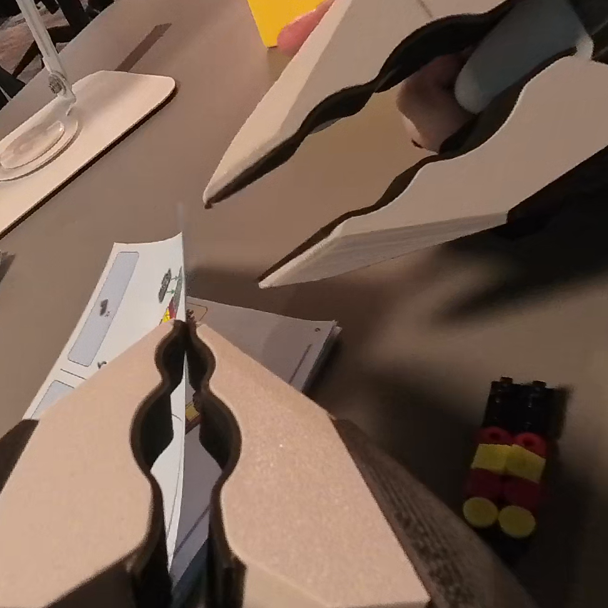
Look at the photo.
Of the two, the spot at 376,47 and the spot at 177,449, the farther is the spot at 177,449.
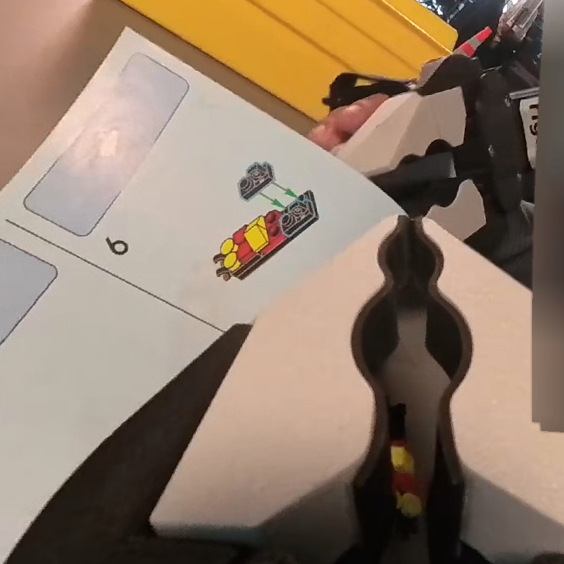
Of the two, the spot at 333,243 and the spot at 312,123, the farther is the spot at 312,123.
